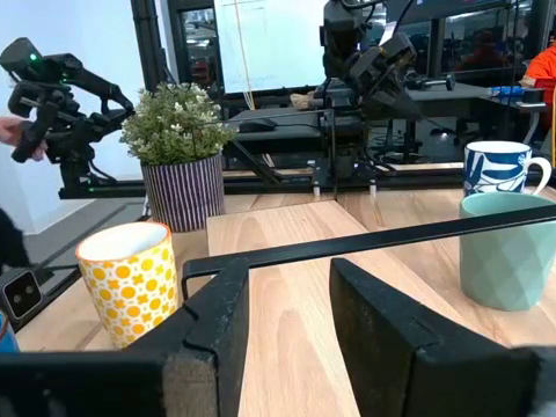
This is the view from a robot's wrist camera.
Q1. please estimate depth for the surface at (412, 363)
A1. Roughly 63 millimetres.

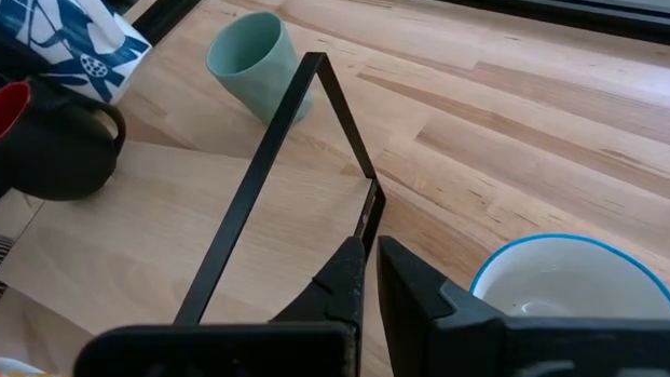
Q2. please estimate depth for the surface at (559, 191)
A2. Roughly 281 millimetres.

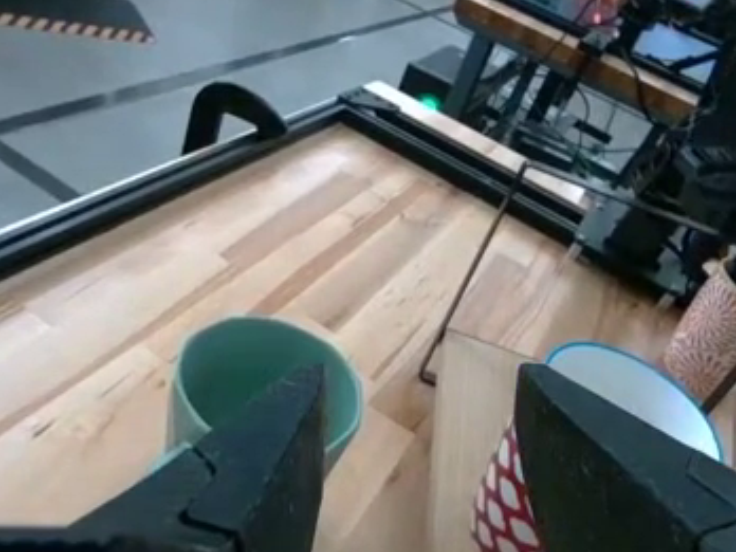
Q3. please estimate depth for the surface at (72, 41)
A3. Roughly 2851 millimetres.

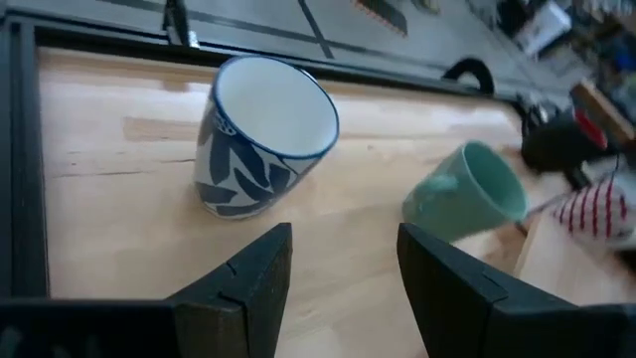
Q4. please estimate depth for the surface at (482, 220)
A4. Roughly 300 millimetres.

